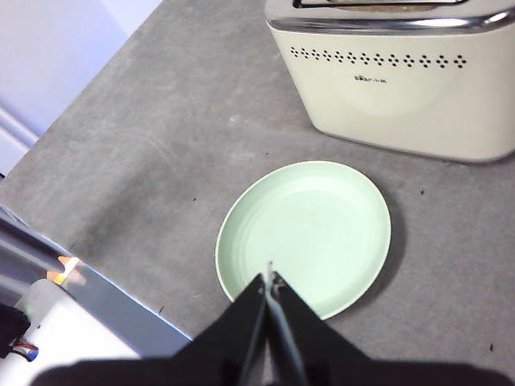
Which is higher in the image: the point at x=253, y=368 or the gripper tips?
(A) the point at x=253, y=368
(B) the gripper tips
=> B
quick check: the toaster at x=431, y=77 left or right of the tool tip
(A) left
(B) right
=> B
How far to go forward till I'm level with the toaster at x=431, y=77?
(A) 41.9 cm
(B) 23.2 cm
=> B
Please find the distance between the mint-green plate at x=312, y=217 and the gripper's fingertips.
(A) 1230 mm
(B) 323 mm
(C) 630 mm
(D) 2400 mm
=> B
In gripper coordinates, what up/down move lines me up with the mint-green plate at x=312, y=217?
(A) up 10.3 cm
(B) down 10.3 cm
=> B
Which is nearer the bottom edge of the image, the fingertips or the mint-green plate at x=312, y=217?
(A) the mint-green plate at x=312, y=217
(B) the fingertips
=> B
